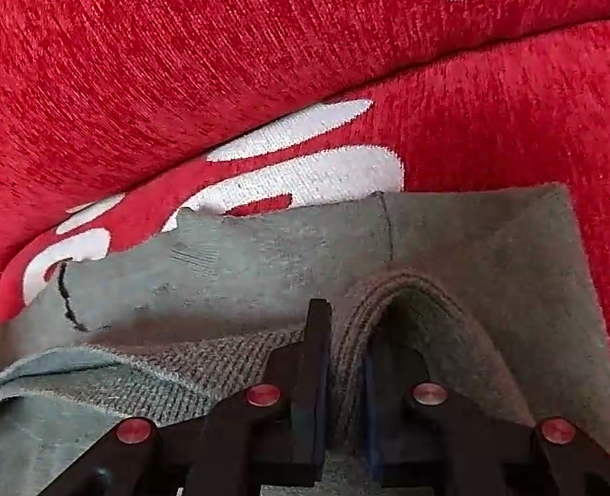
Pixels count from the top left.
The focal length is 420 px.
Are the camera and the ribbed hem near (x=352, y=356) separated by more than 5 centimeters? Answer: Yep.
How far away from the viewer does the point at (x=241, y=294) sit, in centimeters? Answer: The camera is 17.4 centimeters from the point at (x=241, y=294).
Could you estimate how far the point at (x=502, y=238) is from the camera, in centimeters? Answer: Its depth is about 11.9 centimeters.
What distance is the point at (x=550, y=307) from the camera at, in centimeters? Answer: Its depth is about 10.1 centimeters.
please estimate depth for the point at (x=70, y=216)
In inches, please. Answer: Estimated at 12.7 inches.
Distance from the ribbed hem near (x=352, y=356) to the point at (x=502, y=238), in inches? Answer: About 2.4 inches.
